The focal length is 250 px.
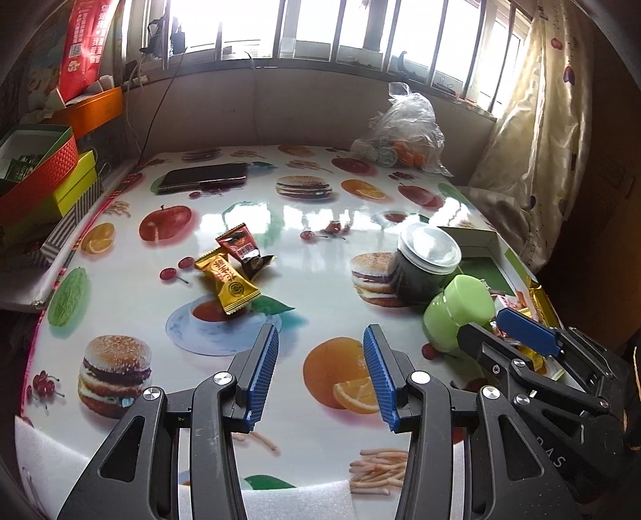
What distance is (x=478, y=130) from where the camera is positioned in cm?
59.2

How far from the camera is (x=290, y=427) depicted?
0.156 m

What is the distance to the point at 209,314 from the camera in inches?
8.36

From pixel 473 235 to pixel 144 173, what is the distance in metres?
0.625

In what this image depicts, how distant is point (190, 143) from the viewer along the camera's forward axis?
1.609 feet

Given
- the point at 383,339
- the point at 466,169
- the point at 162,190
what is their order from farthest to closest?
the point at 466,169 > the point at 162,190 > the point at 383,339

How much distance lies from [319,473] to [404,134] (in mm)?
580

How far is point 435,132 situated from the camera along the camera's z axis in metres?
0.432

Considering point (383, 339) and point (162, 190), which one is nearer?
point (383, 339)

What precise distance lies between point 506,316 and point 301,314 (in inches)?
7.03

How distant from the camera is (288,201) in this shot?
35.6cm

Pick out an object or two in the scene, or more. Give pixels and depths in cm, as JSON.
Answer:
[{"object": "table", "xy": [321, 240], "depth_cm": 30.3}, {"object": "phone", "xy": [202, 180], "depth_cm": 36.5}, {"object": "yellow packet", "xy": [228, 284], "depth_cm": 21.7}, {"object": "red-and-black packet", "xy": [242, 254], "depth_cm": 24.8}]

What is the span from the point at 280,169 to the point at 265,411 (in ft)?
1.327

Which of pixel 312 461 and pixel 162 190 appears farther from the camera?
pixel 162 190

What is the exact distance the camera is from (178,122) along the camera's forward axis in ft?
1.464

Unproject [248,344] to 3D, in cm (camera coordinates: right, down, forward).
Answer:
(-6.0, 6.4, 19.8)

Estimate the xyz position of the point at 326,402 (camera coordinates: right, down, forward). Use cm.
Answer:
(0.6, 10.4, 17.3)

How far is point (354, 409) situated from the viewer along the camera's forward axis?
0.171 m
